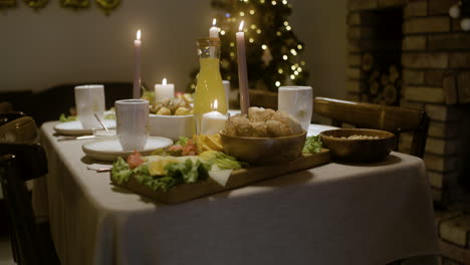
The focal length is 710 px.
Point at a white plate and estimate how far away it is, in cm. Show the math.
Pixel: (116, 151)
Edge pixels: (83, 151), (172, 144)
Apparent size = √((172 − 83)² + (151 − 144)²) = 89 px
Actual size ≈ 22.6 cm
Distance = focal length × actual size / apparent size = 710 × 22.6 / 89 = 180.3 cm
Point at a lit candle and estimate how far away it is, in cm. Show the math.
Pixel: (242, 71)
Edge pixels: (242, 20), (246, 114)
Apparent size = √((246 − 242)² + (114 − 20)²) = 94 px
Actual size ≈ 25.8 cm
Distance = focal length × actual size / apparent size = 710 × 25.8 / 94 = 194.9 cm
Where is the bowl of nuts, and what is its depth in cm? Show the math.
Pixel: (358, 144)
Edge pixels: (321, 141), (393, 146)
Apparent size = √((393 − 321)² + (146 − 141)²) = 72 px
Actual size ≈ 17.2 cm
Distance = focal length × actual size / apparent size = 710 × 17.2 / 72 = 169.6 cm
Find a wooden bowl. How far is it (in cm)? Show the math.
Pixel: (263, 148)
Edge pixels: (224, 148), (302, 148)
Apparent size = 302 − 224 = 78 px
Actual size ≈ 17.3 cm
Distance = focal length × actual size / apparent size = 710 × 17.3 / 78 = 157.5 cm
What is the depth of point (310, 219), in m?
1.552
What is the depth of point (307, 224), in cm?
154.8
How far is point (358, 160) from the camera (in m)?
1.698
